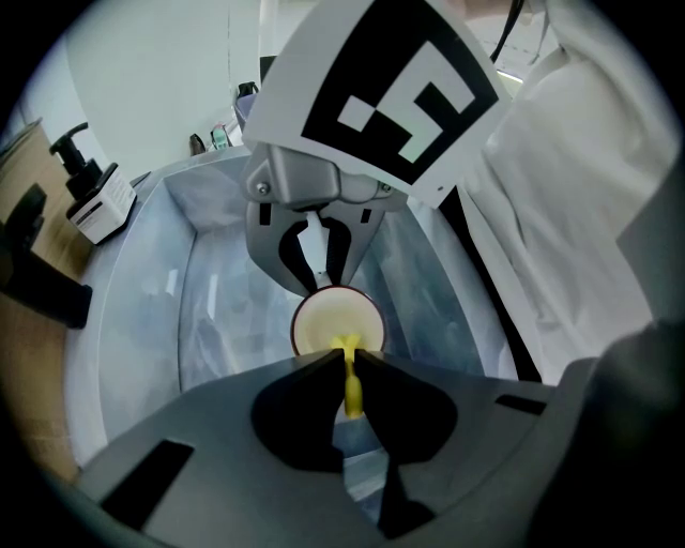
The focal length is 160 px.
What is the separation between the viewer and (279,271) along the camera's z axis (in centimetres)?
13.0

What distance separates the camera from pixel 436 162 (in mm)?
68

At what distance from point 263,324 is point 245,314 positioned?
3.4 cm

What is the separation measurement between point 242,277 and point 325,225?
0.619 feet

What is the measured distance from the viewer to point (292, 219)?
0.359ft

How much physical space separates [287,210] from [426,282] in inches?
5.95

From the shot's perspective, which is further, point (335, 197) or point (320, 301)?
point (320, 301)

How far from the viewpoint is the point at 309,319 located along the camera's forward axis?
0.427 feet

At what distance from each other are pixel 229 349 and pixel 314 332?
0.16 m

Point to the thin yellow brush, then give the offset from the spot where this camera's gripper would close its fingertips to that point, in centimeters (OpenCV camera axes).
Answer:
(351, 391), offset (-0.5, 0.2, -4.5)

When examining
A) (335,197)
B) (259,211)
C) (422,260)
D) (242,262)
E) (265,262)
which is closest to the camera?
(335,197)

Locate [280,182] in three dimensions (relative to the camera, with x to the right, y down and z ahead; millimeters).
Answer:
(-30, -42, 67)

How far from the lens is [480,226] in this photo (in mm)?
136

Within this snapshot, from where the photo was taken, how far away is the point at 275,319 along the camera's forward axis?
8.39 inches

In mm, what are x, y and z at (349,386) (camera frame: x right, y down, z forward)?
(2, 55, 67)

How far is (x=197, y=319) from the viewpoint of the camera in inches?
7.59

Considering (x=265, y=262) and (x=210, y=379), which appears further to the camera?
(x=210, y=379)

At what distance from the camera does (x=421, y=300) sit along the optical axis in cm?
17.6
